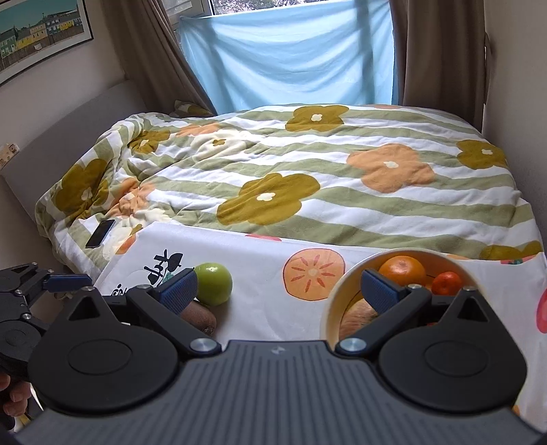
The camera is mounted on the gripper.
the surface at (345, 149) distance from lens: 87.6 cm.
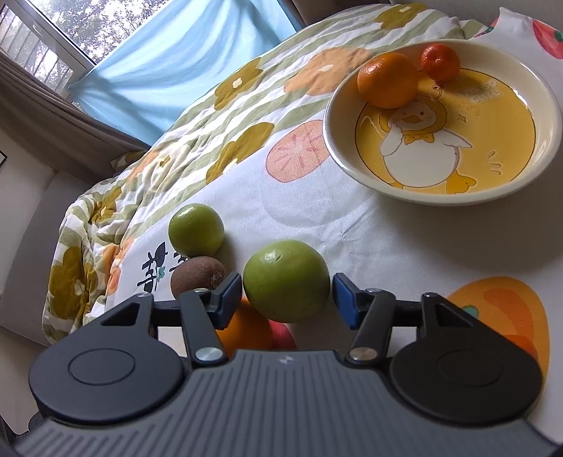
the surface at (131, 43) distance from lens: 106.0 cm.
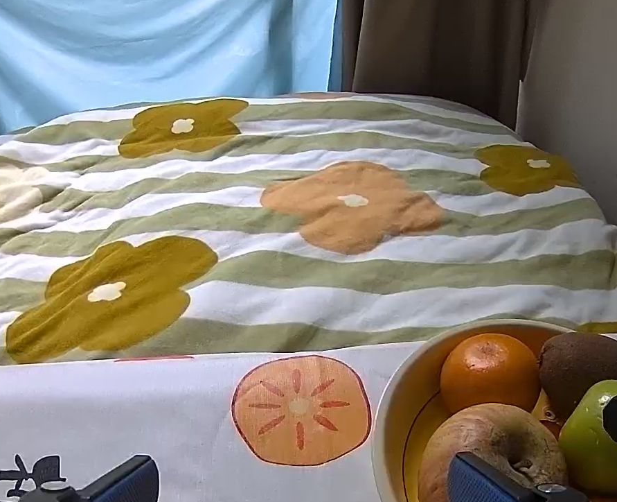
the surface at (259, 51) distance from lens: 147.0 cm.
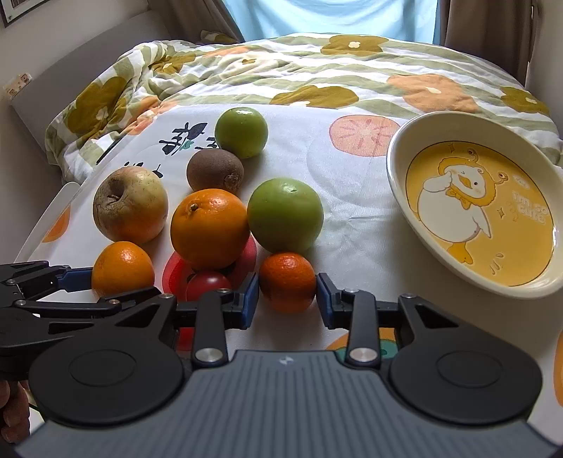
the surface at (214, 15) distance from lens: 126.6 cm.
